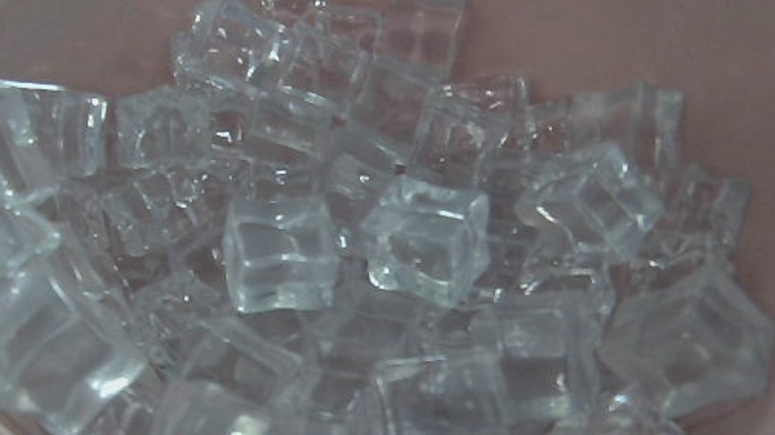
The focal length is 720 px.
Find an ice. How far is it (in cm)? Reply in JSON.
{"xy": [425, 229], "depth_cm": 16.6}
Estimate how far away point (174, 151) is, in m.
0.186
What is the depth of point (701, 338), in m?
0.144
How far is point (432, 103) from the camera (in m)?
0.209
